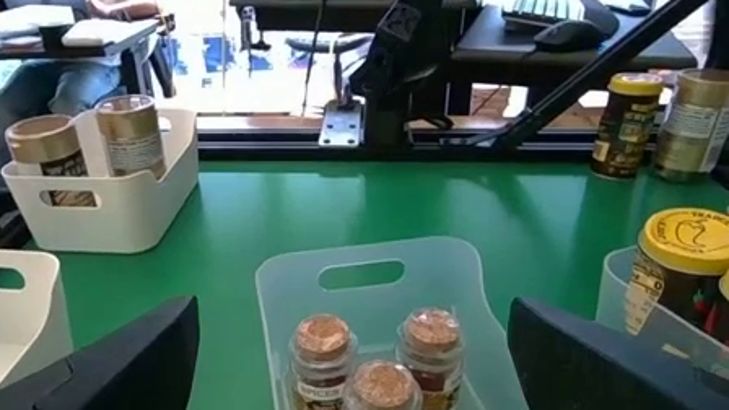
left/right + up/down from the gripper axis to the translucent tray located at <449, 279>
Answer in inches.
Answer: Right: 3.5 inches; down: 3.4 inches.
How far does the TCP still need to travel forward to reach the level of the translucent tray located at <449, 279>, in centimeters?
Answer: 20.4 centimeters.
